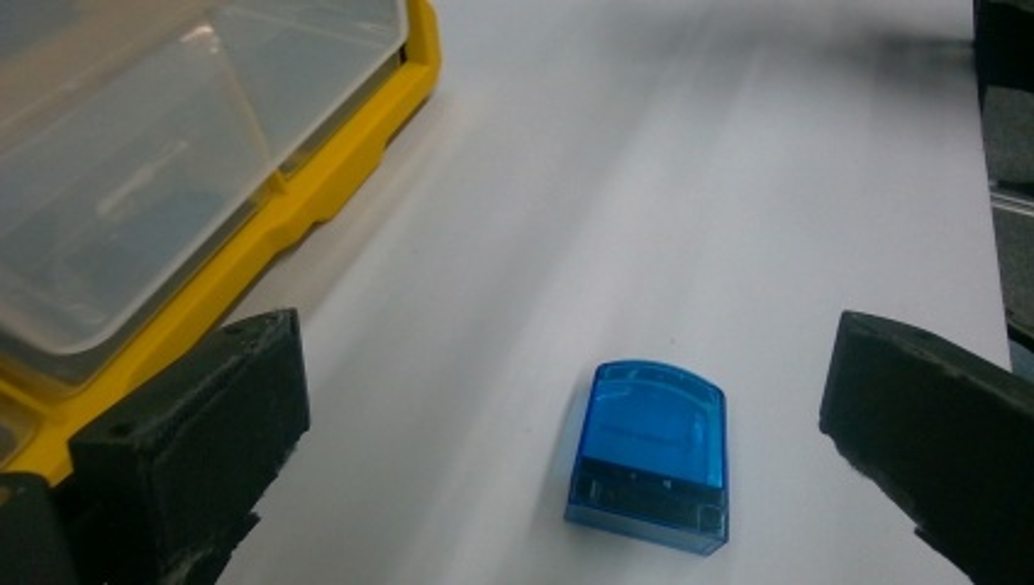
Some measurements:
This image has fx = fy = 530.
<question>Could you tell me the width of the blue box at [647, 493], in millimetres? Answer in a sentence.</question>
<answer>To grasp the blue box at [647, 493], the gripper must open about 50 millimetres.</answer>
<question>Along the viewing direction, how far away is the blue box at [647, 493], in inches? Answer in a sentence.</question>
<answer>Relative to the camera, the blue box at [647, 493] sits at a depth of 6.8 inches.</answer>
